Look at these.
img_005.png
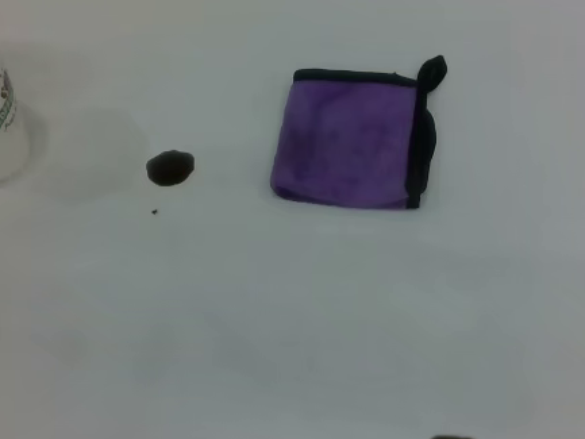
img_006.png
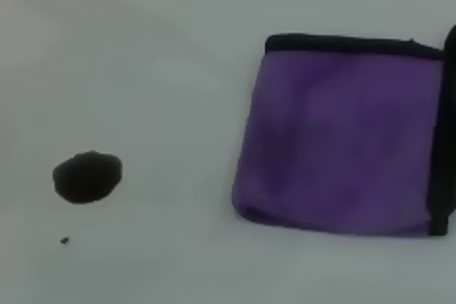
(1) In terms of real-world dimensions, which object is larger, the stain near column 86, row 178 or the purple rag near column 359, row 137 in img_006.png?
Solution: The purple rag
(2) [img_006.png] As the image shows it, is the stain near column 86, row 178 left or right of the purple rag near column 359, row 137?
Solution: Left
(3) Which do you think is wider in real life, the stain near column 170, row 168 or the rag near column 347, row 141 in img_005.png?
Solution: The rag
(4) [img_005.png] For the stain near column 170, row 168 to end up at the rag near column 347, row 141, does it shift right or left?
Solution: Right
